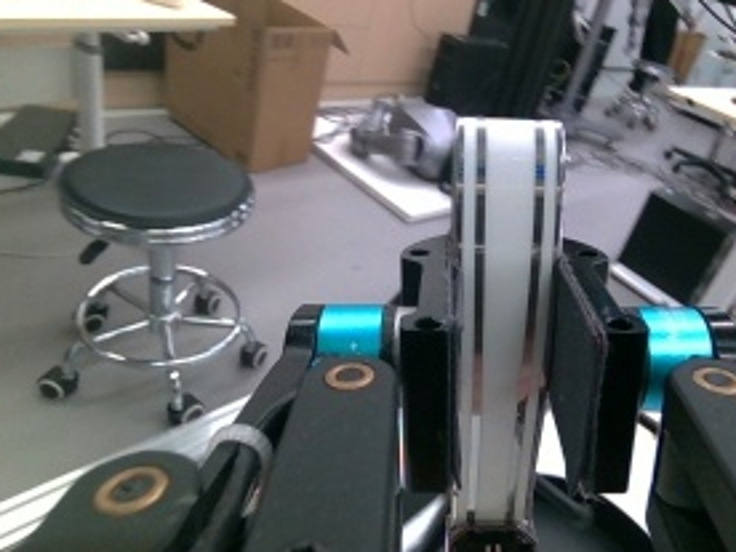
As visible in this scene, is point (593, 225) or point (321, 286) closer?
point (321, 286)

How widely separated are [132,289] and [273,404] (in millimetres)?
1405

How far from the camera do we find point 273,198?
6.772 feet

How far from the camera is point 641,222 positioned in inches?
75.67

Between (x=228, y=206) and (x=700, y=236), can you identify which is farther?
(x=700, y=236)

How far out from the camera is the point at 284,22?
6.940ft

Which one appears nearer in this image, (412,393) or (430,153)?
(412,393)

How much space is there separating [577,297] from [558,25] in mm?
1120

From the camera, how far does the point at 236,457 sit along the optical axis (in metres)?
0.07

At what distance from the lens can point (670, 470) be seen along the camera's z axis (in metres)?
0.07

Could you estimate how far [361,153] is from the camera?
2.46 meters

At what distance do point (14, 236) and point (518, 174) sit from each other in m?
1.80

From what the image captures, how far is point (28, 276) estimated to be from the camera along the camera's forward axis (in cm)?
150.7

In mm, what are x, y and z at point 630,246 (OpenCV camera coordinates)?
(939, -105, 1965)

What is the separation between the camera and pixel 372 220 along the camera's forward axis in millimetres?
2079

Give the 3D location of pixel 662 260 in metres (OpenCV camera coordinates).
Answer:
(1.017, -0.055, 1.883)

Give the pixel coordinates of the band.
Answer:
(505, 273)

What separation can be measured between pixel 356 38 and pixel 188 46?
0.83 meters
